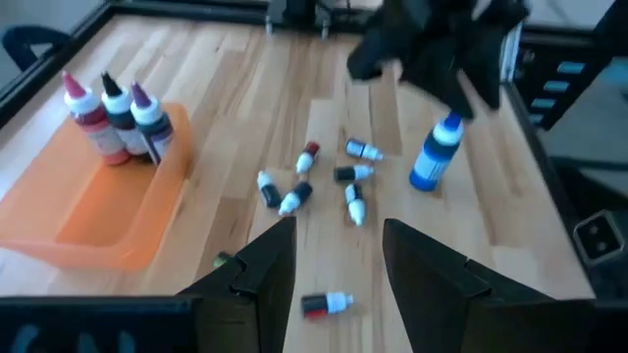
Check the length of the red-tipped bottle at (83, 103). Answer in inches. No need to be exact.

4 inches.

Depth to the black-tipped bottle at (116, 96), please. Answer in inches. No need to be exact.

13 inches.

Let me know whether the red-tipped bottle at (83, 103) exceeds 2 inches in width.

No.

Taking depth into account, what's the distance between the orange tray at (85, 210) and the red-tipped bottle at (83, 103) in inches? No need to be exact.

5 inches.

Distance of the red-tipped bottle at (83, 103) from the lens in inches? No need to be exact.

13 inches.

